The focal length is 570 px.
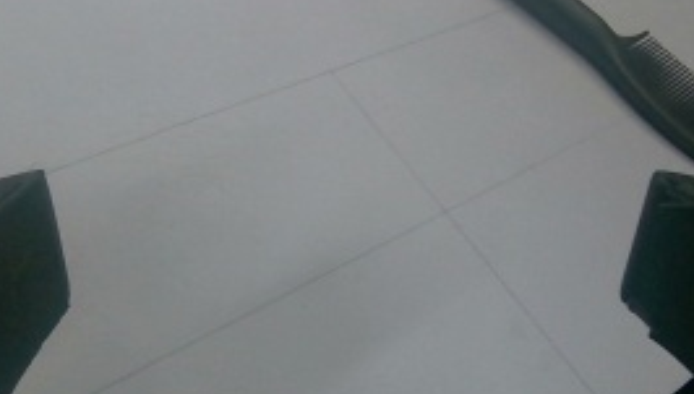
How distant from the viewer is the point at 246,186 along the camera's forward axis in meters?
0.240

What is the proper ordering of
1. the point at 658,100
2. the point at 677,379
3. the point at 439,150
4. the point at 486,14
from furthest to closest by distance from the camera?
the point at 486,14 → the point at 658,100 → the point at 439,150 → the point at 677,379

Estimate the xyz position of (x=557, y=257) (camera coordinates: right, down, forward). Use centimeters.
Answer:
(9.0, 2.6, 25.0)

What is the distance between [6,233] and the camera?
0.229 feet

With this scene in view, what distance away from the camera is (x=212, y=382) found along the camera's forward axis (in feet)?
0.625

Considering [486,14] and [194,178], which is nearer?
[194,178]

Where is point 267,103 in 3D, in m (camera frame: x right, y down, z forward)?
(-0.038, -0.044, 0.268)

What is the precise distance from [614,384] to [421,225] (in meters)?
0.097

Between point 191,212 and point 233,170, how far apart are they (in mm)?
27

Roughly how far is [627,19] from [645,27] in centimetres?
1.1

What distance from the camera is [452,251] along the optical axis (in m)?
0.241

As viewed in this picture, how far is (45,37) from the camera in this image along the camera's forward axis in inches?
10.50

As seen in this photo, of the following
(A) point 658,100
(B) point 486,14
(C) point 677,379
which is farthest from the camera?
(B) point 486,14

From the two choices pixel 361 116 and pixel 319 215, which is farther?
pixel 361 116

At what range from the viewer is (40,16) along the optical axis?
0.896 ft

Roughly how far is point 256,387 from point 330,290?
1.87 inches

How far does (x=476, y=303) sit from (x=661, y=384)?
7.8cm

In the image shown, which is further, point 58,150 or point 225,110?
point 225,110

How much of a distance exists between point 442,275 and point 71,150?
164 mm

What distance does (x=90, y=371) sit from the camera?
18.5cm

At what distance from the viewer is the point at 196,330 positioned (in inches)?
7.89

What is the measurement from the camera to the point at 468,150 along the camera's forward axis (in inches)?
10.81

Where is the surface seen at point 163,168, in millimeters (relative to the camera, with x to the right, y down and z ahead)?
(-78, -12, 237)
